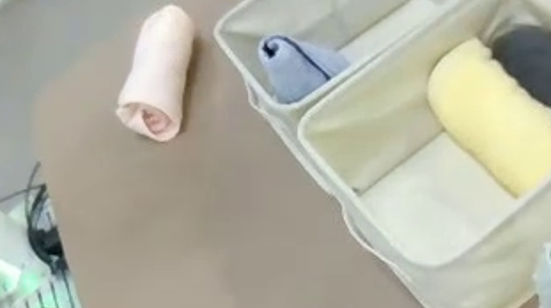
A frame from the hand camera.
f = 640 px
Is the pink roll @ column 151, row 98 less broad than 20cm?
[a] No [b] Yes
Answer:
[b]
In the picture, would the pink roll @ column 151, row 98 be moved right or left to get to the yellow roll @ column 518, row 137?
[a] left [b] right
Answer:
[b]
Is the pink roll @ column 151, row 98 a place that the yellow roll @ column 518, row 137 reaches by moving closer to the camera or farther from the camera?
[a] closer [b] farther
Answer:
[b]
